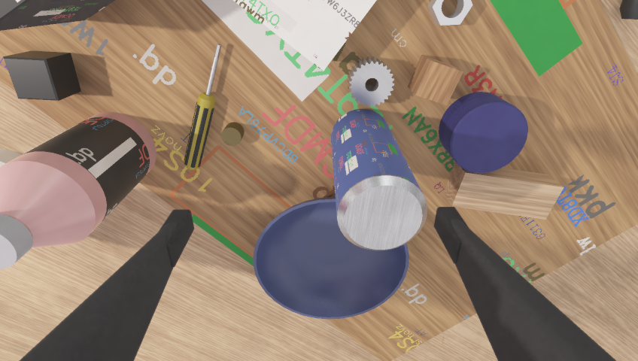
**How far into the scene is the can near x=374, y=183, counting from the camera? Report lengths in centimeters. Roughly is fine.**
19cm or so.

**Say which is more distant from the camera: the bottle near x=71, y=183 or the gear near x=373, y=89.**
The gear is the farther one.

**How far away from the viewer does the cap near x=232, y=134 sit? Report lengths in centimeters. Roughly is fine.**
About 31cm from the camera.

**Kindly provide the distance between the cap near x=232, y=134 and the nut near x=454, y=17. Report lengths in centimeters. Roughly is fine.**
I'd say 20cm.

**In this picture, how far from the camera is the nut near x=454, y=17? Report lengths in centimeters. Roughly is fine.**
The depth is 26cm.

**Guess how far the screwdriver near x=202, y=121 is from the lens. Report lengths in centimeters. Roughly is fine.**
Estimated at 30cm.

